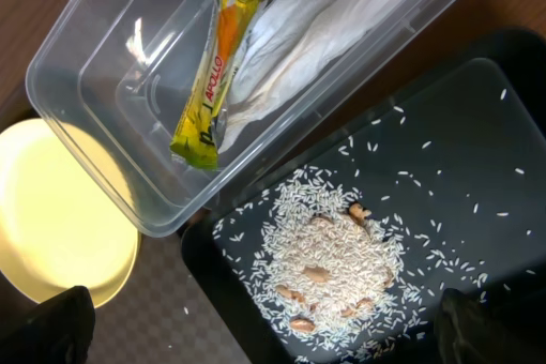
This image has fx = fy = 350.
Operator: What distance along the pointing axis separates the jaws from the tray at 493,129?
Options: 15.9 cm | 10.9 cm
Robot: 15.9 cm
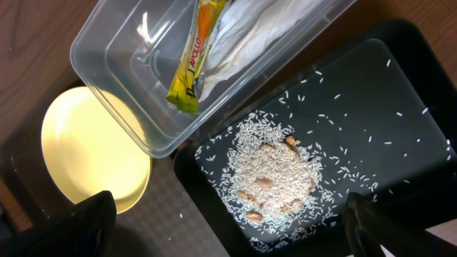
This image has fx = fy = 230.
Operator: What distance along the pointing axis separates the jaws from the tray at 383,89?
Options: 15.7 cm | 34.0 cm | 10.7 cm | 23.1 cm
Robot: 15.7 cm
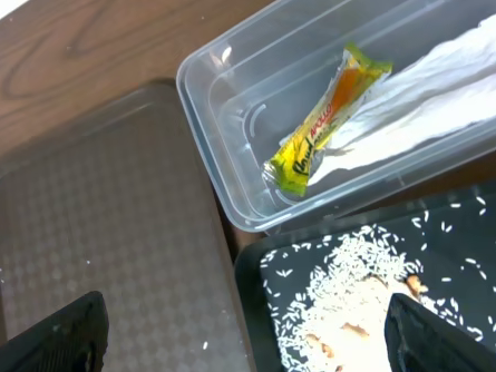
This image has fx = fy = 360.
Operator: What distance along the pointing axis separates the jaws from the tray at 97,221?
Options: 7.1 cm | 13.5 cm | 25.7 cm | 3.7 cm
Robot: 25.7 cm
